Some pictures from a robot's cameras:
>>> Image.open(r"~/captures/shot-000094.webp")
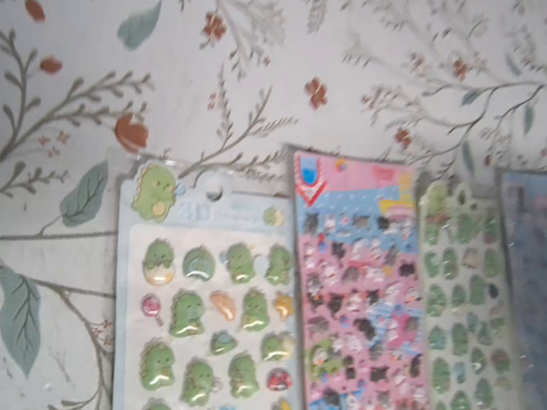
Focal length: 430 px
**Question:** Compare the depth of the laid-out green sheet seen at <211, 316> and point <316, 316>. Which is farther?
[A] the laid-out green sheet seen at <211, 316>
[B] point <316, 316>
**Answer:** [B]

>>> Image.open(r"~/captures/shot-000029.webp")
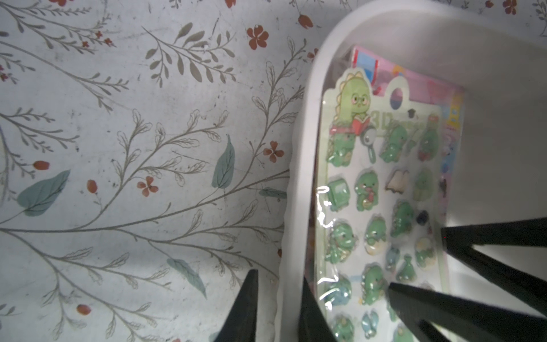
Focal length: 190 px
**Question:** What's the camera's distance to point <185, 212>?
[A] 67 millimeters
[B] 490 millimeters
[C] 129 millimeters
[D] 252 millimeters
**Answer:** [C]

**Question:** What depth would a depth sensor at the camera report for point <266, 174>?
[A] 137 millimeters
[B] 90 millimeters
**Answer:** [A]

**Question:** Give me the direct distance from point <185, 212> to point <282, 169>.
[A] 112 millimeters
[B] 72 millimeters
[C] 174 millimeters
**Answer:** [B]

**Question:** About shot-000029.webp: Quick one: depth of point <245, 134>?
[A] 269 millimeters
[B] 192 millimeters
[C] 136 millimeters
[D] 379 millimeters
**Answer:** [C]

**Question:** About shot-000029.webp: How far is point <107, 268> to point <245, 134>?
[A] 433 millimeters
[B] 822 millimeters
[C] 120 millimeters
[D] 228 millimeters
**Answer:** [C]

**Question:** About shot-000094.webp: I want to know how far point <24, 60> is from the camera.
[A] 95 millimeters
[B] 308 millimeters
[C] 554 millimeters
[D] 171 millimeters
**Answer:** [D]

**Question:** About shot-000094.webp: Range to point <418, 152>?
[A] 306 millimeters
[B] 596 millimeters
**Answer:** [A]

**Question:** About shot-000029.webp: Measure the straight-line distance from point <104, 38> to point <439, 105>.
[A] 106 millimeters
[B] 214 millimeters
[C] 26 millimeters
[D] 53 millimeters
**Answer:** [B]

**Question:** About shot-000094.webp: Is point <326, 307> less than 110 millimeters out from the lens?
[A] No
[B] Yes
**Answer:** [A]

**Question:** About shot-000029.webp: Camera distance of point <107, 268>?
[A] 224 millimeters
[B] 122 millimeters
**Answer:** [B]

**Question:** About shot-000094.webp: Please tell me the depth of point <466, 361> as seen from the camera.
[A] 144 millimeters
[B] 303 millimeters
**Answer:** [B]

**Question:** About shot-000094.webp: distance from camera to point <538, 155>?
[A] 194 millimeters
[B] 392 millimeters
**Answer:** [B]

